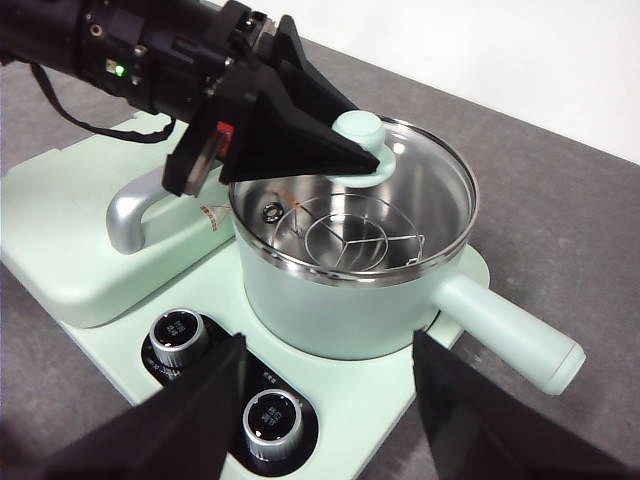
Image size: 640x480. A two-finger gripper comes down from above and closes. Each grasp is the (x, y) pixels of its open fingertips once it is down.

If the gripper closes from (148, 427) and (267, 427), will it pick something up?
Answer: No

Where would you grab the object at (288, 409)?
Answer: [[215, 403], [337, 455]]

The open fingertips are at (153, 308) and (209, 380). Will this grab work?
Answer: Yes

